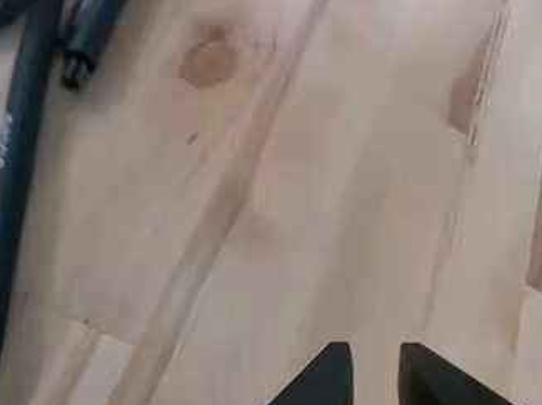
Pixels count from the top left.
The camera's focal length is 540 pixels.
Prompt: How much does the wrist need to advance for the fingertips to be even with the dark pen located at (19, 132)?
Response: 67mm along the approach axis.

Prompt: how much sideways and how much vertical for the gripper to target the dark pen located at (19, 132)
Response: Go 104mm left and 41mm up.

